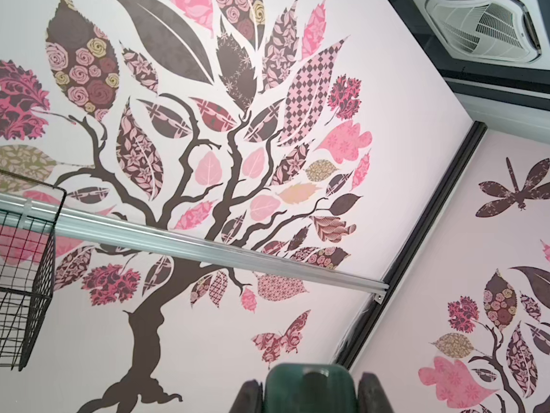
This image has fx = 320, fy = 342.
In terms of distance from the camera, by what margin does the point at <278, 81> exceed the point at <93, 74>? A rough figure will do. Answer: 12cm
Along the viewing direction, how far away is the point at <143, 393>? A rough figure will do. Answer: 69cm
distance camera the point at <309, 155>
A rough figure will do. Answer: 65cm
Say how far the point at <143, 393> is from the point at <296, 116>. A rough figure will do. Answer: 62cm
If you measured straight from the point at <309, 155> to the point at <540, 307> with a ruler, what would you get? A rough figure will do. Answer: 61cm
